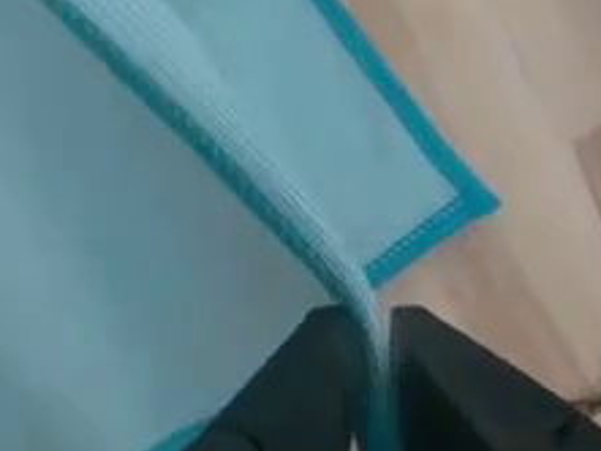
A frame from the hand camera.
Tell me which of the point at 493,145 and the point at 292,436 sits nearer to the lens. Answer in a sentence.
The point at 292,436 is nearer.
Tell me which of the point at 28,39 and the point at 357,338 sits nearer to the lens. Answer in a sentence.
The point at 357,338 is nearer.
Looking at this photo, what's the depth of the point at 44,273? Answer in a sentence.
The camera is 20.4 centimeters from the point at 44,273.
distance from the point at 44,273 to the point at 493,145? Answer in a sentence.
That's roughly 11.6 centimeters.
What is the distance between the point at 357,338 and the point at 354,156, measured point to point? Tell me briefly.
Roughly 12.3 centimeters.
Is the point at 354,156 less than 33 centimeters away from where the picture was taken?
Yes.
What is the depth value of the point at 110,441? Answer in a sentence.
It's roughly 20.3 centimeters from the lens.
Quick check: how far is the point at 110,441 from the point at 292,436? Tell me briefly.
Best guess: 14.3 centimeters.
